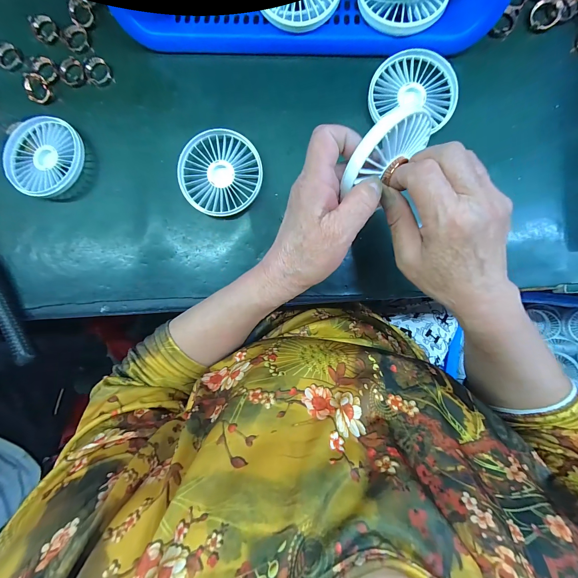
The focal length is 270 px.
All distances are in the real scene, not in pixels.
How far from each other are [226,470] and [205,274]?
8.19 inches

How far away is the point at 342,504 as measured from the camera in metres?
0.144

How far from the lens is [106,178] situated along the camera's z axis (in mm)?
320

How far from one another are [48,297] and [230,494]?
327 millimetres

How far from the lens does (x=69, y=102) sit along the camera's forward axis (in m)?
0.321

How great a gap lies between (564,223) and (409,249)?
21.9cm

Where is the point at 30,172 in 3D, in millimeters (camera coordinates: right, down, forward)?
(-289, -130, 307)

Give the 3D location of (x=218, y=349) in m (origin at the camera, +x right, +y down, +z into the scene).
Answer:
(-0.063, 0.053, 0.242)

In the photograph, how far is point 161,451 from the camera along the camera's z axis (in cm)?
17.5

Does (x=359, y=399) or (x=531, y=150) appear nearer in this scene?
(x=359, y=399)

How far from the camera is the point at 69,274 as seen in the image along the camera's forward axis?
12.48 inches

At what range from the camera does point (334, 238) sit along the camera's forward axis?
182 millimetres

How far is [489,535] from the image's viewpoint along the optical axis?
143 millimetres

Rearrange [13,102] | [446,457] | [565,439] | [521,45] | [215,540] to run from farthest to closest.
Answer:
[13,102] → [521,45] → [565,439] → [446,457] → [215,540]

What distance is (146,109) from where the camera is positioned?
0.310 metres

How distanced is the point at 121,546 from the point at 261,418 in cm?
8.5

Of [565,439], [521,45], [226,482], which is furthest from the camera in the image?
[521,45]

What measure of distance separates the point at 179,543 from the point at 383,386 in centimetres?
15.9

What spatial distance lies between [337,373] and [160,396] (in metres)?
0.149

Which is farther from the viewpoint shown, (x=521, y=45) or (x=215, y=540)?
(x=521, y=45)

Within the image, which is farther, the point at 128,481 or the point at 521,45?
the point at 521,45

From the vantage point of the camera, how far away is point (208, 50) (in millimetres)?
308

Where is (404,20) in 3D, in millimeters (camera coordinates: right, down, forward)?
(113, -263, 268)
